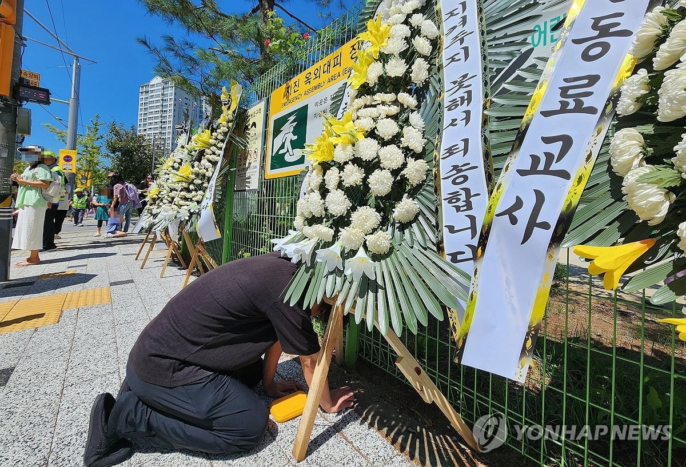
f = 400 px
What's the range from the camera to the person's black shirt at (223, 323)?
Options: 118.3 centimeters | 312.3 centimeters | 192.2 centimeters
118.3 centimeters
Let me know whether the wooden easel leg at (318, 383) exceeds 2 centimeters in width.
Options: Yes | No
Yes
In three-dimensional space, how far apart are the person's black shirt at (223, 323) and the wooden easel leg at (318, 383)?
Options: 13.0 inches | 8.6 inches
13.0 inches
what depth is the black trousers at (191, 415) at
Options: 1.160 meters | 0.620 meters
1.160 meters
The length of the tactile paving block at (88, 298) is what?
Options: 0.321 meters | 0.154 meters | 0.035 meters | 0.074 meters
0.321 meters
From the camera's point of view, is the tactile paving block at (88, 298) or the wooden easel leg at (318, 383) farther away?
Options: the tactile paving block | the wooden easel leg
the tactile paving block
